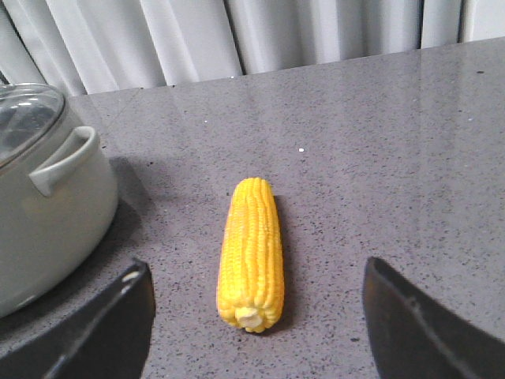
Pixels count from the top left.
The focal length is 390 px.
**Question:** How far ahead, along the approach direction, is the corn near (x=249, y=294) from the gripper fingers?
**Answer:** 12.8 cm

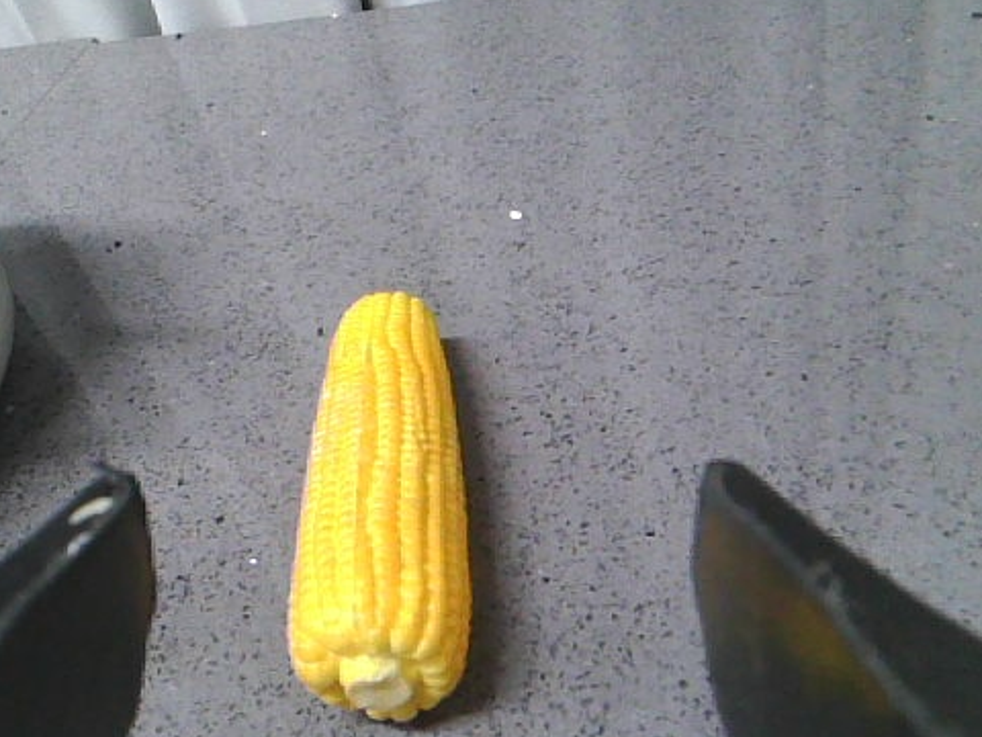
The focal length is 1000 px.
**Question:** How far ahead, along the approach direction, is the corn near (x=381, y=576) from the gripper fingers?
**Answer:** 12.4 cm

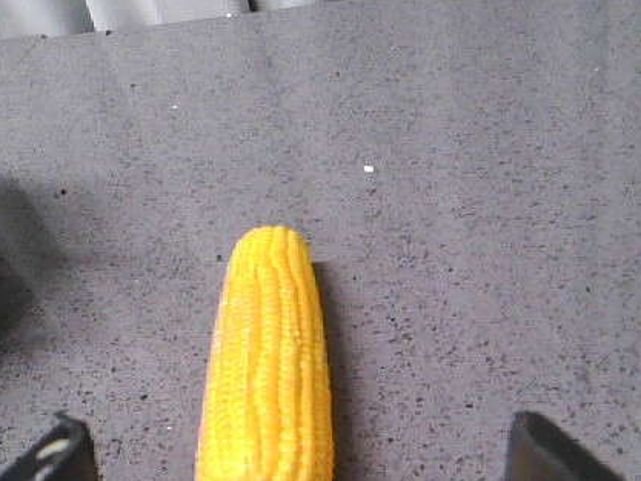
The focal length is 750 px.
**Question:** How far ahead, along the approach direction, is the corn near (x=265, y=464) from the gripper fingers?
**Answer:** 12.0 cm

